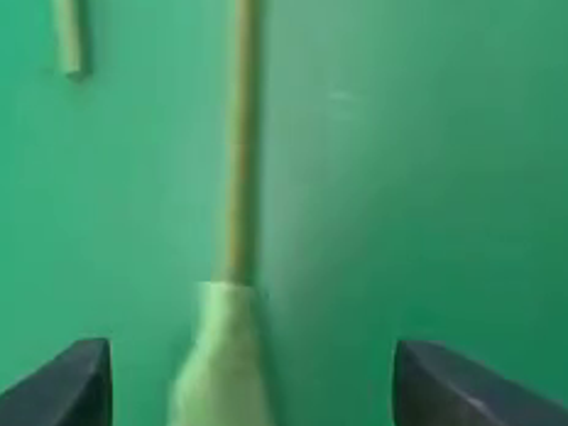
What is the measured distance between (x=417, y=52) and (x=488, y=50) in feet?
0.04

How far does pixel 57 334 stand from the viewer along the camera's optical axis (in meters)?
0.14

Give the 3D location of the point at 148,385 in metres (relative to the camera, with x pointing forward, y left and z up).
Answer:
(0.142, 0.025, -0.031)

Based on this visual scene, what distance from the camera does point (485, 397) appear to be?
0.287 ft

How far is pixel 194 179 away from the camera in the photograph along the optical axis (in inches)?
5.71

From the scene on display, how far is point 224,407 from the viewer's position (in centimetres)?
13.9

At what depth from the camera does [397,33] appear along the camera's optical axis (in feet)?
0.47

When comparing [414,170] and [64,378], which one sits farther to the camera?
[414,170]

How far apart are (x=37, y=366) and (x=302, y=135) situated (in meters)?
0.07

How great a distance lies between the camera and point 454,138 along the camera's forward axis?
14.2cm

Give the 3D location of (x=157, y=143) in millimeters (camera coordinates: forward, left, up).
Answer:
(146, 24, 13)

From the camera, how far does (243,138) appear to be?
0.14 m

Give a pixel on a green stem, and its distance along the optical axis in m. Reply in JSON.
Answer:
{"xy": [243, 84], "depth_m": 0.146}

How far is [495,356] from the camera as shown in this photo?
0.450 ft

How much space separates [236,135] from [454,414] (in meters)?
0.07

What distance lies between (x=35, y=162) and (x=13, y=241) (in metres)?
0.02

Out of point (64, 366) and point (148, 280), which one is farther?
point (148, 280)
